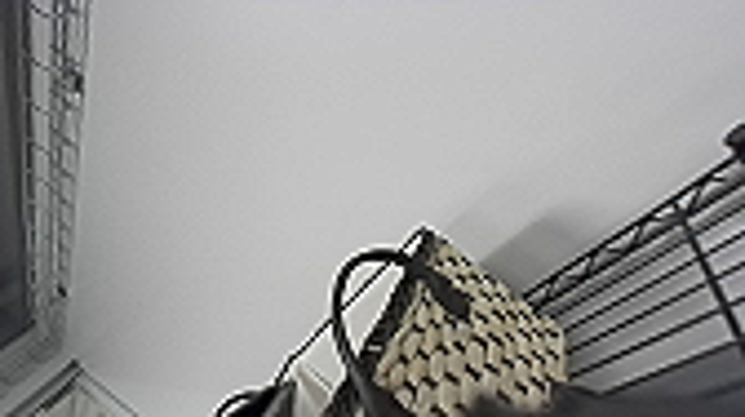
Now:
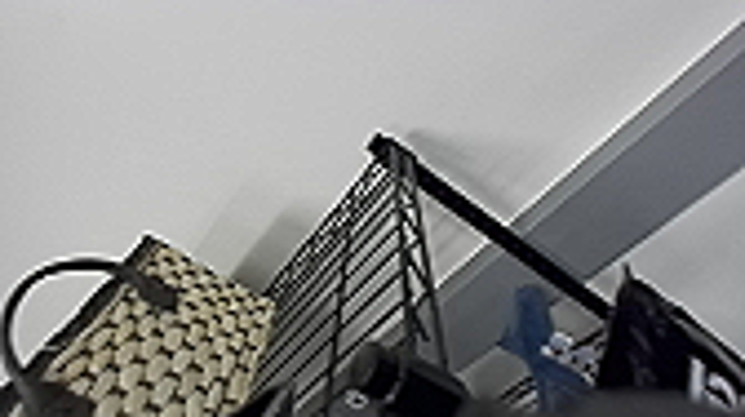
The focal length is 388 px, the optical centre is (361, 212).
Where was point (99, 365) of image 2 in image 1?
[415, 376]
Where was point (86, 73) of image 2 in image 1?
[353, 53]
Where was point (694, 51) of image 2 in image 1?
out of view
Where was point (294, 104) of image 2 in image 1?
[598, 81]
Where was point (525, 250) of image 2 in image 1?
out of view
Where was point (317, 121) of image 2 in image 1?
[626, 104]
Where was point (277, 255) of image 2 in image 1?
[523, 262]
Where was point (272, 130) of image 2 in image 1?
[555, 115]
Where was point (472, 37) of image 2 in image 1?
out of view
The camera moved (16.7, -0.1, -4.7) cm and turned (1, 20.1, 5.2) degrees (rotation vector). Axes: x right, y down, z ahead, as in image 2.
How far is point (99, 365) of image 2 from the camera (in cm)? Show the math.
In image 1: (415, 376)
Lens distortion: small
Without the rotation = (415, 376) rotated by (-1, -20.1, -5.2) degrees = (293, 386)
Shift in x = 293 - 99 = 194 px
Pixels from centre = 293 - 361 = -68 px
Depth = (focal length * move right - pixels from centre * move ahead) / shift = (388 * 16.7 - (-68) * (-4.7)) / 194 = (6479.6 - 319.6) / 194 = 6160 / 194 = 31.8 cm
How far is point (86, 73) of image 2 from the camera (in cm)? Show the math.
In image 1: (353, 53)
Lens distortion: small
Without the rotation = (353, 53) rotated by (-1, -20.1, -5.2) degrees = (195, 57)
Shift in x = 195 - 86 = 109 px
Pixels from centre = 195 - 361 = -166 px
Depth = (focal length * move right - pixels from centre * move ahead) / shift = (388 * 16.7 - (-166) * (-4.7)) / 109 = (6479.6 - 780.2) / 109 = 5699.4 / 109 = 52.3 cm
